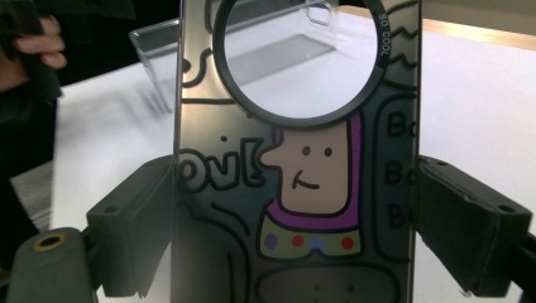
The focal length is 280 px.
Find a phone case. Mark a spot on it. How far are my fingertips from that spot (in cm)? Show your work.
Where the fingertips would meet: pixel (289, 167), depth ≈ 11.2 cm
Phone case: pixel (296, 140), depth ≈ 7.5 cm
Ahead = object depth − fingertip depth = 7.5 − 11.2 = -3.7 cm
Right of the fingertips ≈ -0.1 cm
Down from the fingertips ≈ -0.9 cm
Distance = √(ahead² + right² + down²) = √((-3.7)² + (-0.1)² + (-0.9)²) = 3.8 cm
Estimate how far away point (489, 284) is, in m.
0.066
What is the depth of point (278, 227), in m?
0.076
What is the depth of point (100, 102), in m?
0.378
